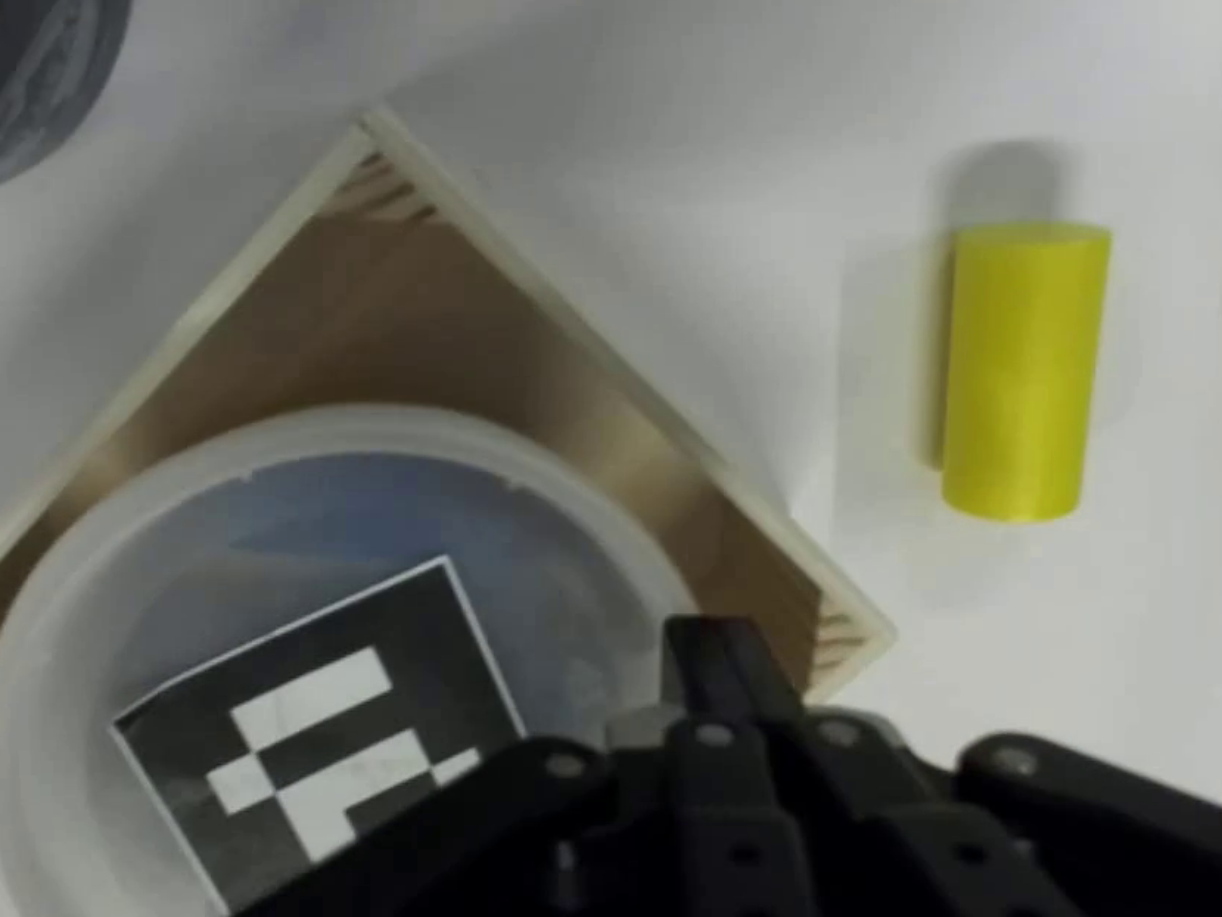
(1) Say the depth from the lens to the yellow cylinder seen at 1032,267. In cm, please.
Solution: It's about 21.9 cm away.
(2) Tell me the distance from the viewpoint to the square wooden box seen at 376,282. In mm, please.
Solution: 219 mm, roughly.
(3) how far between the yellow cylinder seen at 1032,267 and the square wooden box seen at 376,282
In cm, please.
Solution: Close to 13.3 cm.
